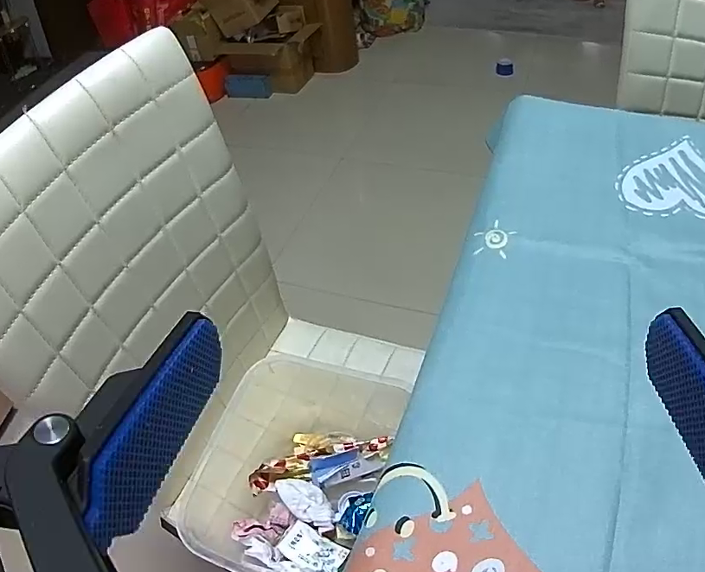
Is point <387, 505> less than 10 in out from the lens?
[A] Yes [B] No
B
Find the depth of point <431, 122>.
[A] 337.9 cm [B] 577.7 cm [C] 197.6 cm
C
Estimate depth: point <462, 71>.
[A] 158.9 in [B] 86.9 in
B
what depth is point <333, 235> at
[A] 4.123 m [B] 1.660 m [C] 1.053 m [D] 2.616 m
B
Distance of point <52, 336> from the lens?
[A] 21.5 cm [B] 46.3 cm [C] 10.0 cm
B
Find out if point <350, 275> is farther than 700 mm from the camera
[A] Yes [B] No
A
